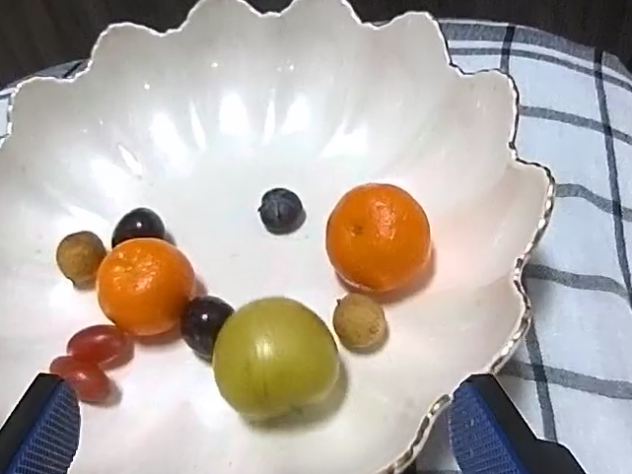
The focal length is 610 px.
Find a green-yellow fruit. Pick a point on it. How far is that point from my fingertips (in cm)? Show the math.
Where the fingertips would meet: at (268, 382), depth: about 12.9 cm
Green-yellow fruit: at (274, 360), depth: about 21.3 cm
Ahead = object depth - fingertip depth = 21.3 - 12.9 = 8.4 cm
Right of the fingertips: about 0.3 cm
Down from the fingertips: about 1.5 cm
Total distance = sqrt(ahead^2 + right^2 + down^2) = sqrt(8.4^2 + 0.3^2 + 1.5^2) = 8.5 cm
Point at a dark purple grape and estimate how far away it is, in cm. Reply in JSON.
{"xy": [203, 319], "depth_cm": 24.8}
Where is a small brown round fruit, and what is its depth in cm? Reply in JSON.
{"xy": [356, 319], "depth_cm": 24.1}
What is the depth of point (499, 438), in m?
0.091
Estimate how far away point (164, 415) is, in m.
0.247
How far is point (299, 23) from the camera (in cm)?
32.5
